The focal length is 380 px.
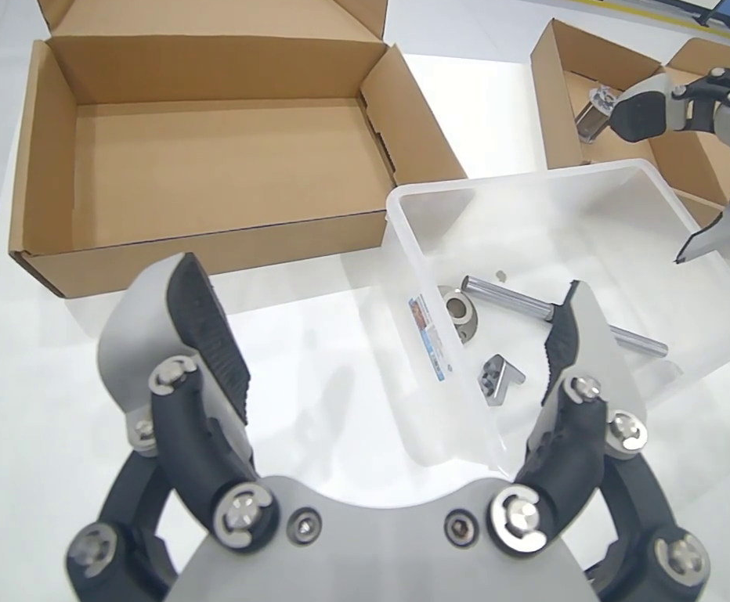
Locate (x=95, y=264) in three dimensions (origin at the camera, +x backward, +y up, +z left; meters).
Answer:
(-0.244, 0.024, 0.181)

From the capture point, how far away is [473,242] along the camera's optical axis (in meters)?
0.377

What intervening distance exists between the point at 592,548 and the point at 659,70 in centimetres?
67.0

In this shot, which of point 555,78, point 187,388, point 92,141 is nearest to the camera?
point 187,388

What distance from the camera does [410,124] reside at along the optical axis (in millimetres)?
351

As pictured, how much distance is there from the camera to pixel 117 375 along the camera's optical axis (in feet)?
0.282

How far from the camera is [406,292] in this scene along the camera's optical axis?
0.901 feet

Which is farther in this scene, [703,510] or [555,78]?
[555,78]

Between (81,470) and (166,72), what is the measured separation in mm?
336

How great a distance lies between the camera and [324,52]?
35.7 cm

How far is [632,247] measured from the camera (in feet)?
1.273

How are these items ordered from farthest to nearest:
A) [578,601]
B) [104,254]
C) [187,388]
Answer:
[104,254] > [187,388] > [578,601]

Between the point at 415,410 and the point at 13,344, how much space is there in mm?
297

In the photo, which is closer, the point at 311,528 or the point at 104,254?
the point at 311,528

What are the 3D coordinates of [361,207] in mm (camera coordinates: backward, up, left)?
(-362, 92, 3)

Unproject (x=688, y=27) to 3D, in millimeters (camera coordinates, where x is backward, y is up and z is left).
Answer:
(-2229, 1859, -2216)

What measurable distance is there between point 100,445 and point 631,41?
280.0 centimetres

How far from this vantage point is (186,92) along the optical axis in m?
0.350

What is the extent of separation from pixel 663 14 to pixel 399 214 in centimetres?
334.2

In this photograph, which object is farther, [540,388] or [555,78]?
[555,78]

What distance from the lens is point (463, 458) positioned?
295 mm

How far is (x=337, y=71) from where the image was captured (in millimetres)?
381

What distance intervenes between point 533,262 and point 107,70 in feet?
1.473
